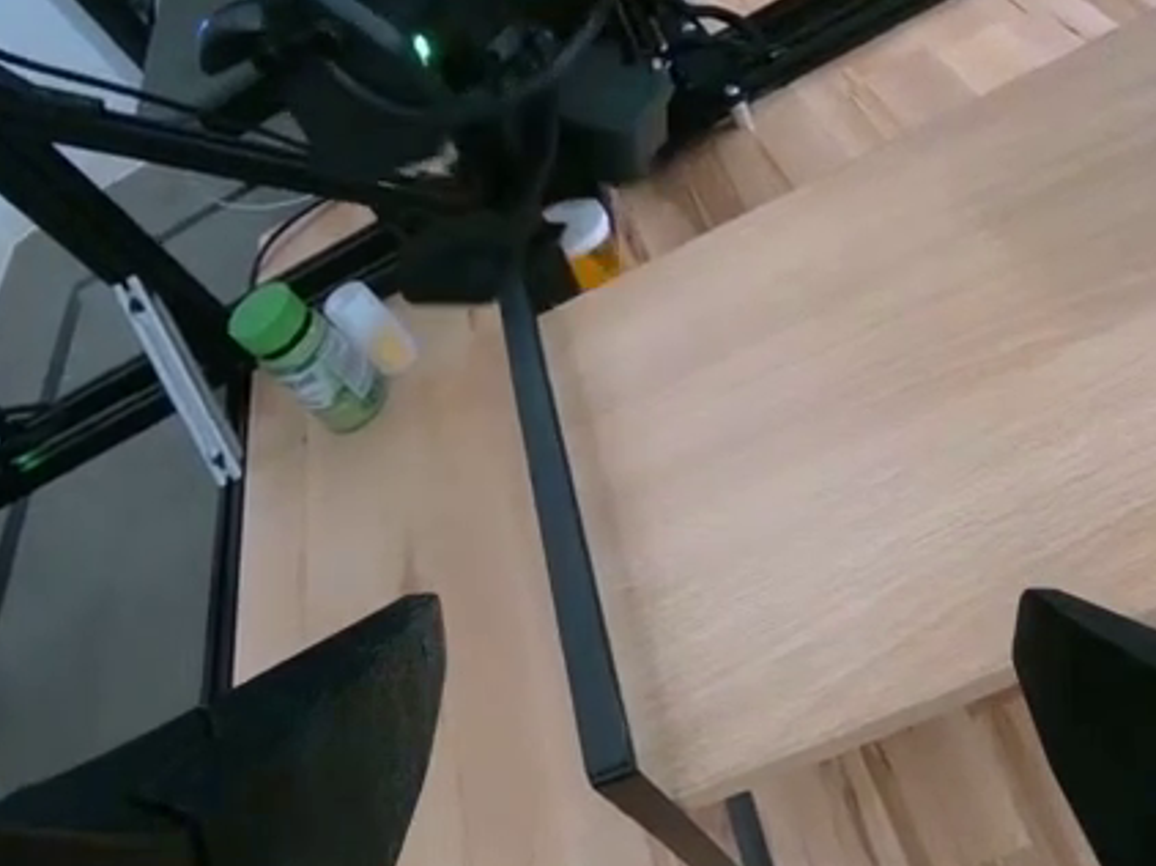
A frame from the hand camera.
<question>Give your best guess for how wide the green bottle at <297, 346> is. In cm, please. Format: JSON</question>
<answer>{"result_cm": 4.4}</answer>
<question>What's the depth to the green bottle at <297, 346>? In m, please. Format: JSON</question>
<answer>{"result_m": 0.540}</answer>
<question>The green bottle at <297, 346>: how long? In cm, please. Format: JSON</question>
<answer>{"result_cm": 10.5}</answer>
